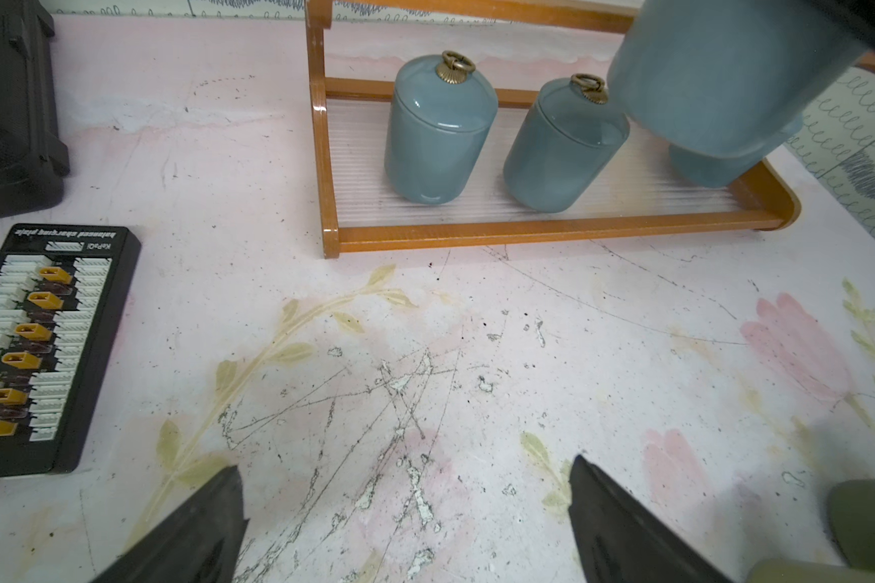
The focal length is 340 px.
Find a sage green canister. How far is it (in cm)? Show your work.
Pixel: (444, 97)
Endpoints: (389, 118), (486, 136)
Size in the image = sqrt((486 - 389)^2 + (136 - 118)^2) = 99 px
True size: about 6.9 cm
Distance from the camera = focal length * true size / size in the image = 340 * 6.9 / 99 = 23.7 cm
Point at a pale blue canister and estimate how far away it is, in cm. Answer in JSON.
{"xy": [706, 171], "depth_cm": 35.8}
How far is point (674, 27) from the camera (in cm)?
12.7
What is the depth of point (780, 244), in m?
0.39
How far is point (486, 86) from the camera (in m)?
0.24
